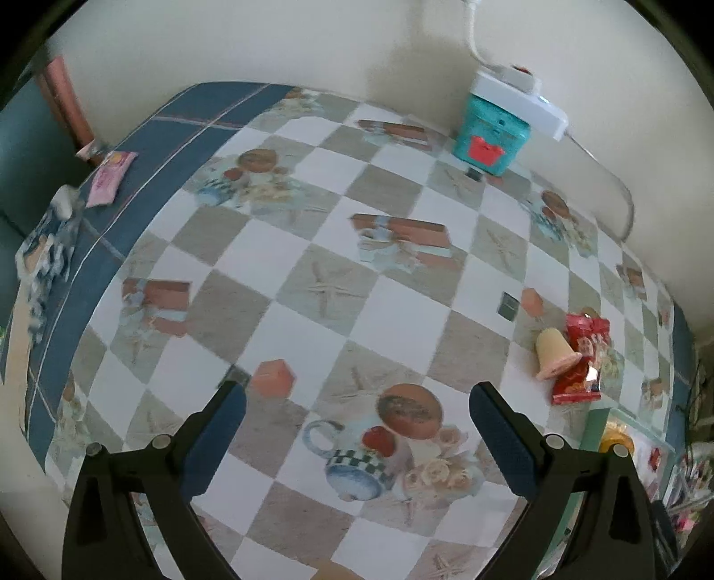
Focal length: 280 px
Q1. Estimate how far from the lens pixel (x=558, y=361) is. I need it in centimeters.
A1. Looks like 17.6 centimeters.

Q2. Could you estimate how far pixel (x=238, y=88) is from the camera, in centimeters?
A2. Looks like 33.8 centimeters.

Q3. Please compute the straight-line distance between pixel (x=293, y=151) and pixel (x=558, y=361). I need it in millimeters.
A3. Best guess: 341 millimeters.

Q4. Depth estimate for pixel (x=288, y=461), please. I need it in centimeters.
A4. It's 17.1 centimeters away.

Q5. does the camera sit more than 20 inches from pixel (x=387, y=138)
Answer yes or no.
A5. no

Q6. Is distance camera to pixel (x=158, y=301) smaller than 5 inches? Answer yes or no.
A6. no

